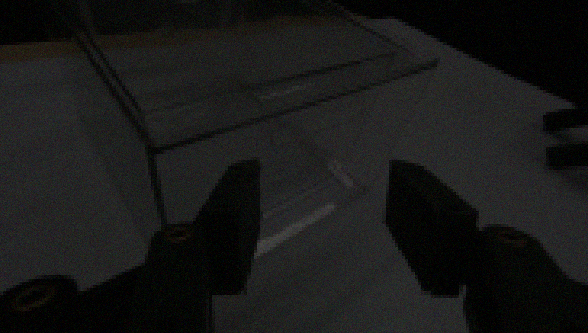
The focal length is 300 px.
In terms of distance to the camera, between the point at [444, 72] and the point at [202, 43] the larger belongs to the point at [444, 72].
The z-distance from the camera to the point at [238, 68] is 320 millimetres.
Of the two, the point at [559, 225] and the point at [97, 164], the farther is the point at [559, 225].
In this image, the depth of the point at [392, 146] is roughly 208 millimetres.
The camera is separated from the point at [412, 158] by 286 millimetres.
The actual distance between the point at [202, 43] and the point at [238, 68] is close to 48 millimetres.
